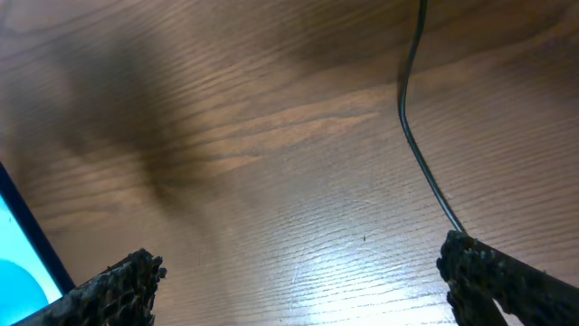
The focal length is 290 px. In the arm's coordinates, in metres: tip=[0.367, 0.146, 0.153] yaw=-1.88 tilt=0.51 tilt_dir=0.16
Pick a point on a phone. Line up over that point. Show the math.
Phone: pixel (34, 279)
Spot straight below the gripper: (334, 207)
Gap right in the picture ≈ -0.135 m
Gap up in the picture ≈ -0.022 m
Picture right, in the arm's axes = (cos(yaw), sin(yaw)) = (cos(-1.88), sin(-1.88)) = (-0.304, -0.953)
Picture up, in the arm's axes = (-sin(yaw), cos(yaw)) = (0.953, -0.304)
Move = gap right · picture right + gap up · picture up = -0.135 · (-0.304, -0.953) + (-0.022) · (0.953, -0.304) = (0.020, 0.135) m
Goal = tip + move = (0.367, 0.146) + (0.020, 0.135) = (0.387, 0.281) m
Distance to move = √(0.020² + 0.135²) = 0.136 m
Lined up to begin with (within 0.02 m)? 0.136 ≥ 0.02, so no
